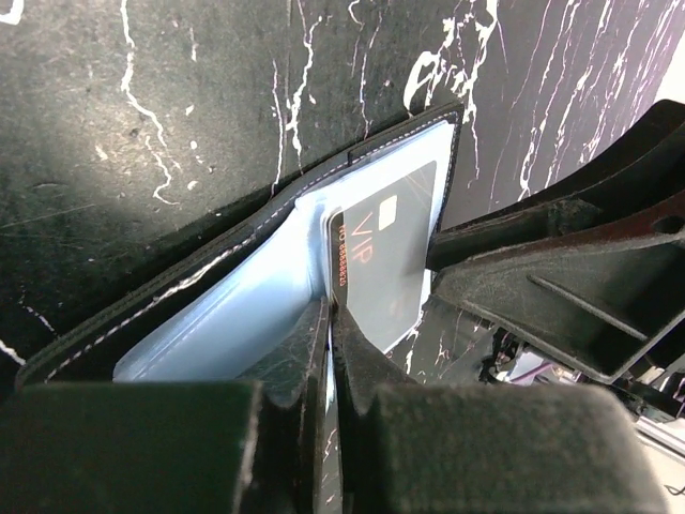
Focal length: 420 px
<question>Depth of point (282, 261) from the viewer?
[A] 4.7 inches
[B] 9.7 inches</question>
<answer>[A]</answer>
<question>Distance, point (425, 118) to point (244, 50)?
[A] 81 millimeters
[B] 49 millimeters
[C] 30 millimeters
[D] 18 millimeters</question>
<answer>[A]</answer>
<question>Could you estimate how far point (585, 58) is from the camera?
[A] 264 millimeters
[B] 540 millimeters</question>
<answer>[A]</answer>
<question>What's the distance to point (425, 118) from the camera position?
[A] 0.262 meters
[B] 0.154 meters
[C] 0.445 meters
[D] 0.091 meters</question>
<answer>[B]</answer>
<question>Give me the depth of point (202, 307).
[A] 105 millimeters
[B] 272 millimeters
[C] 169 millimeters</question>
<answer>[A]</answer>
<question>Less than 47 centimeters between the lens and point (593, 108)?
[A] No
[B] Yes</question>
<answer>[B]</answer>
